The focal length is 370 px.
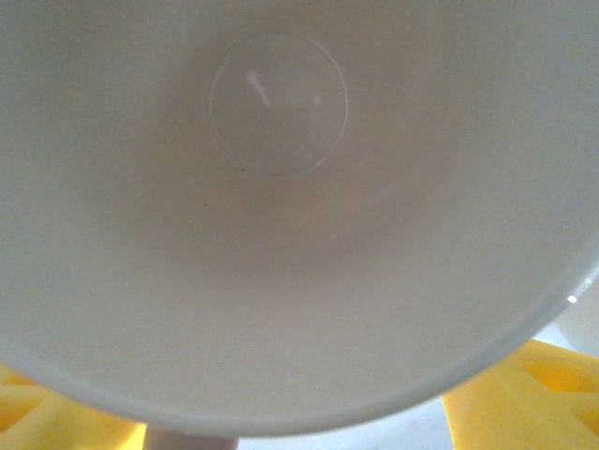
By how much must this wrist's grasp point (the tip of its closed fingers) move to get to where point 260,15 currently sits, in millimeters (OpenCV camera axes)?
(-13, -95, 20)

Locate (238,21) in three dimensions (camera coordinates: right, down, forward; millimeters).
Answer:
(-19, -63, 114)

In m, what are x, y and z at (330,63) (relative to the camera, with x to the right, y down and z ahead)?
(0.011, -0.053, 0.120)

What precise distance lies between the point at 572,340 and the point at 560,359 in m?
0.108

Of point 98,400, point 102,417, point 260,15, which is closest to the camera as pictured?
point 98,400

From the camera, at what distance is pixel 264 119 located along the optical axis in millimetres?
129

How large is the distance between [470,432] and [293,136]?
9.9 centimetres

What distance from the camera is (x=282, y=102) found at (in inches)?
4.95

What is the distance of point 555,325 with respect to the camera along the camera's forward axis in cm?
15.2

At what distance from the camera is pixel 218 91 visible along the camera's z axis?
12.4cm

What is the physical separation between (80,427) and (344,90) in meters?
0.112

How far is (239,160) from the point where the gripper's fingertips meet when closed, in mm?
68

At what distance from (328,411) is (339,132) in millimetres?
101

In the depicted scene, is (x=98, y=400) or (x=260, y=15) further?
(x=260, y=15)

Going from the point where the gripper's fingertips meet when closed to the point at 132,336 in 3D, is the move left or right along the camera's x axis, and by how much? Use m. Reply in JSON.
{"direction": "left", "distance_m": 0.022}

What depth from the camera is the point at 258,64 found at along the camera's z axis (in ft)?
0.395

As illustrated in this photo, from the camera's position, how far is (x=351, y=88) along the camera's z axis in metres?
0.119

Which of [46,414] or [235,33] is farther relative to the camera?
[235,33]

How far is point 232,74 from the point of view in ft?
0.399

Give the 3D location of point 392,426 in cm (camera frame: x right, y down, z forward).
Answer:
(4.2, 9.0, 16.1)

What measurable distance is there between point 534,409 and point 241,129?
0.366 feet

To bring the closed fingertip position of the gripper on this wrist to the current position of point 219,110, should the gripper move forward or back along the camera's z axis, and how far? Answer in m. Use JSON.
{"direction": "forward", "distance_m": 0.032}

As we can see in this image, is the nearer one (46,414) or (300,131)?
(46,414)

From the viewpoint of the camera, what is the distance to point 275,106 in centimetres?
12.6

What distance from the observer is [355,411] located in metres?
0.040

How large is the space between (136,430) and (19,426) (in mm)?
30

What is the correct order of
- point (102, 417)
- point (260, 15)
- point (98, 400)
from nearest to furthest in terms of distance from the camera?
point (98, 400)
point (102, 417)
point (260, 15)
